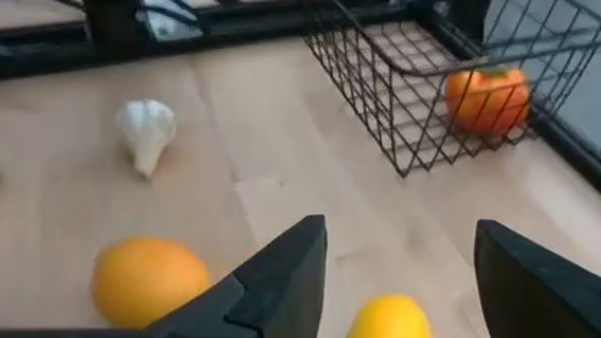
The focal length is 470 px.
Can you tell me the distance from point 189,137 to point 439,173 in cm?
22.8

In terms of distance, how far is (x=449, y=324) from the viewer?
0.306 metres

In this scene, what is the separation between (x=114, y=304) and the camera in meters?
0.278

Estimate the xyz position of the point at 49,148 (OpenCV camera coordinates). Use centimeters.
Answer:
(-21.1, -1.8, 42.5)

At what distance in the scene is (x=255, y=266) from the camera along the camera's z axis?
0.079 m

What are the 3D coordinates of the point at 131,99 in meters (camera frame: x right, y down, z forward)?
(-0.162, -0.068, 0.476)

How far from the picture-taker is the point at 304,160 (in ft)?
1.370

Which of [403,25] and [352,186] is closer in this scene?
[352,186]

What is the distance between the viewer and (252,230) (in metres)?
0.363

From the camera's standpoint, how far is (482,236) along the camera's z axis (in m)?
0.098

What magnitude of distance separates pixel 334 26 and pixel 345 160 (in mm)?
238

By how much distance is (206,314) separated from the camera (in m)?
0.064

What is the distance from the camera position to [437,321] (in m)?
0.308

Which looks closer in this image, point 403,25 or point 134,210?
point 134,210

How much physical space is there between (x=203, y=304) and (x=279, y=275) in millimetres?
13

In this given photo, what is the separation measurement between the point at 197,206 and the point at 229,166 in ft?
0.163

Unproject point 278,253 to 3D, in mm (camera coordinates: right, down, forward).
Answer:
(-4, 15, 84)

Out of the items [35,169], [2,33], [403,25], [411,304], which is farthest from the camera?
[403,25]

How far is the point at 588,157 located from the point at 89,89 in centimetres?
48.3

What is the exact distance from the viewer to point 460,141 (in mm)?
434

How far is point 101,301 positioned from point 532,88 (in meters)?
0.388

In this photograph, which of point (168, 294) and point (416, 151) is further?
point (416, 151)

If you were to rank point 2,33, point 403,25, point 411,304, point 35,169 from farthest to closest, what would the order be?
1. point 403,25
2. point 2,33
3. point 35,169
4. point 411,304
